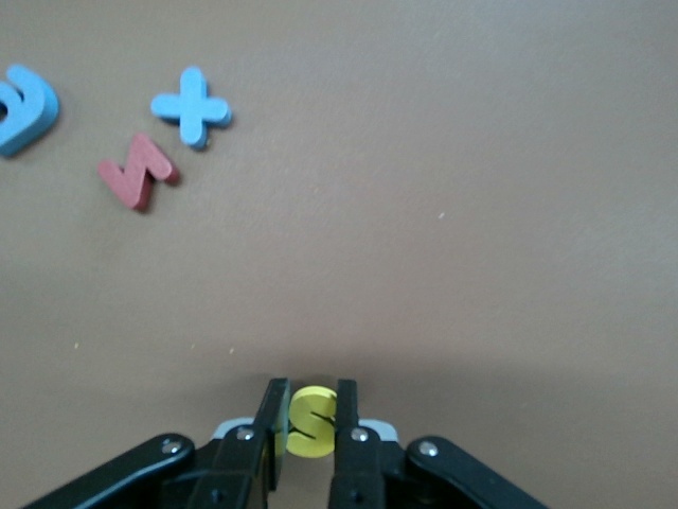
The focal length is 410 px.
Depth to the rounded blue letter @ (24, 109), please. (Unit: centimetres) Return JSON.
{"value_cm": 16.2}
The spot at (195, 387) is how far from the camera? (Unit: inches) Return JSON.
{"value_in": 6.5}
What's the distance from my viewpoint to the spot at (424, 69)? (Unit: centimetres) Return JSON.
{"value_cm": 17.3}
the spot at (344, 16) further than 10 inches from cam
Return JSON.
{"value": false}
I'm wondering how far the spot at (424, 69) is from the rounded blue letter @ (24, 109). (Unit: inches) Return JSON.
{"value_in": 6.4}
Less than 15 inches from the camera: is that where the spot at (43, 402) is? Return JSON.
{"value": true}
